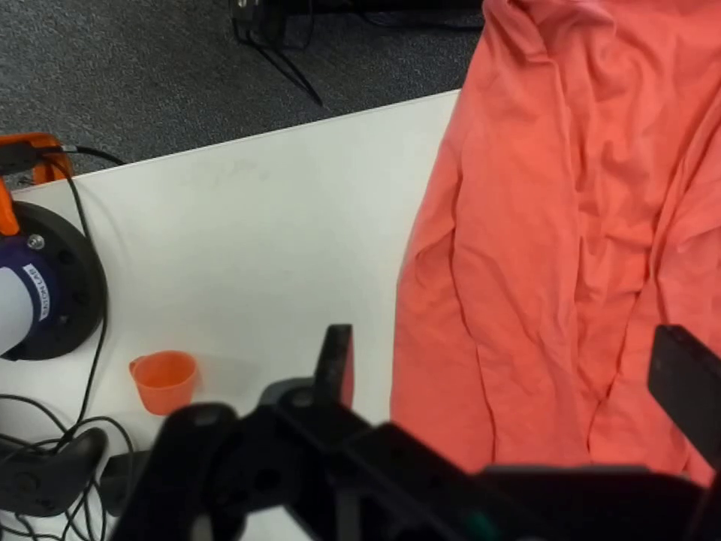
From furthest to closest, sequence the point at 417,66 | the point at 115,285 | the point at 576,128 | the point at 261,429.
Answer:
the point at 417,66, the point at 115,285, the point at 576,128, the point at 261,429

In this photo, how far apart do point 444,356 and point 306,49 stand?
0.879 metres

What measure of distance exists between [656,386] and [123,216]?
0.498 metres

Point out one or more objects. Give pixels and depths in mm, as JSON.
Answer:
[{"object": "coral sweatshirt", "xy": [601, 226], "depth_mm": 499}]

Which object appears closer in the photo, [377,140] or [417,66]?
[377,140]

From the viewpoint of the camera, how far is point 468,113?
1.568 ft

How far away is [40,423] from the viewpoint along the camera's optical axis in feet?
1.984

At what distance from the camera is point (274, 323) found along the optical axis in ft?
1.836

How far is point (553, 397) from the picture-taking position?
54.6 cm

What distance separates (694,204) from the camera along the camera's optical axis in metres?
0.471

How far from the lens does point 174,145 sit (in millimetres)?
1259

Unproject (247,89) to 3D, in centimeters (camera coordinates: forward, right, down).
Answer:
(122.1, -24.5, -39.6)

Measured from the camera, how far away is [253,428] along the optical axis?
0.115m

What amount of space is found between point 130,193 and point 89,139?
862mm

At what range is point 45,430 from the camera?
607 millimetres

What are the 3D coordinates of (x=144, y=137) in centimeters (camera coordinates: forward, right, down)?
(125.8, -47.8, -29.5)

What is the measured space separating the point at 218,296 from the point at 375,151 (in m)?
0.210

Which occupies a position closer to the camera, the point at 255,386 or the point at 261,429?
the point at 261,429
